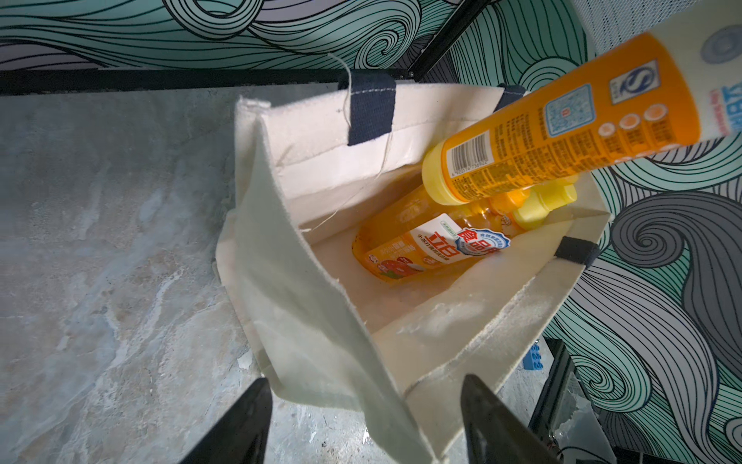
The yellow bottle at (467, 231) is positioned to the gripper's right.
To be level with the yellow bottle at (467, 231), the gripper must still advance 164 millimeters.
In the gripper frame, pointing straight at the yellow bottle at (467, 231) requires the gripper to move down.
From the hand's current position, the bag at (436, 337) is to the right.
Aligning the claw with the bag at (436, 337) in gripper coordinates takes 48 millimeters right and 50 millimeters down.
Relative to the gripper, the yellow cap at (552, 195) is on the right.
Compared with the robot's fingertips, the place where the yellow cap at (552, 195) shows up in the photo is higher.
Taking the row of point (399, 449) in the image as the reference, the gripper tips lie above it.
